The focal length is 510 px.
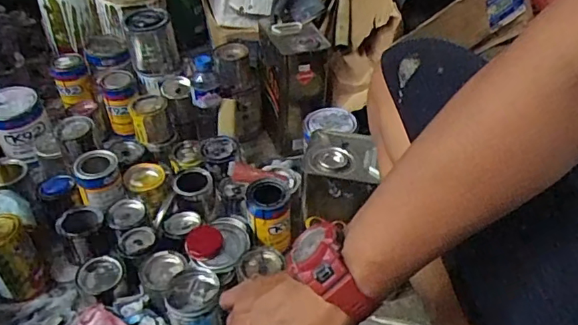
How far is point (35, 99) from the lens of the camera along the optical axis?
101.9 centimetres

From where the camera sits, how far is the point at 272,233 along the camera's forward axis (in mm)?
845

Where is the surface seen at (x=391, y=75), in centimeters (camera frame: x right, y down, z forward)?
(10.5, -8.9, 51.5)

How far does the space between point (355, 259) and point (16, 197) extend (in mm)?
738

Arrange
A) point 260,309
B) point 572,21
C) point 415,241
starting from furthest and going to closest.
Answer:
point 260,309
point 415,241
point 572,21

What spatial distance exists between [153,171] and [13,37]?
701 mm

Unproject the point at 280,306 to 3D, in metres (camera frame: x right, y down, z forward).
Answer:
(-0.007, 0.116, 0.409)

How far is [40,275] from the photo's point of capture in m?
0.815

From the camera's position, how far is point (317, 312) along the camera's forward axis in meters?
0.390

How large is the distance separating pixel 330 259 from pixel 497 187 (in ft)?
0.431

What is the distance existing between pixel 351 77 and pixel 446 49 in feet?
1.665

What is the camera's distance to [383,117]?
0.523 meters

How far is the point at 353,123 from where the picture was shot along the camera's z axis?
3.144 feet

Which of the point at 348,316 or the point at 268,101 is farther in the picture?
the point at 268,101

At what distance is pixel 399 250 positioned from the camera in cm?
36.7

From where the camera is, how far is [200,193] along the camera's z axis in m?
0.926

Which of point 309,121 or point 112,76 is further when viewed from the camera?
point 112,76

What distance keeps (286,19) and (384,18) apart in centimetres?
20.4

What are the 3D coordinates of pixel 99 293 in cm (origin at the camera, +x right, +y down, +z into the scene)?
(-28.5, 19.8, 77.1)

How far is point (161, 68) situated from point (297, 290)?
0.801m

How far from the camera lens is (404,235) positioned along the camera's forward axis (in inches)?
14.36

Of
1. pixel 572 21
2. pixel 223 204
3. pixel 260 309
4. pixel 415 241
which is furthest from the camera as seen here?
pixel 223 204

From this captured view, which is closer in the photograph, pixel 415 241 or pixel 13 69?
pixel 415 241
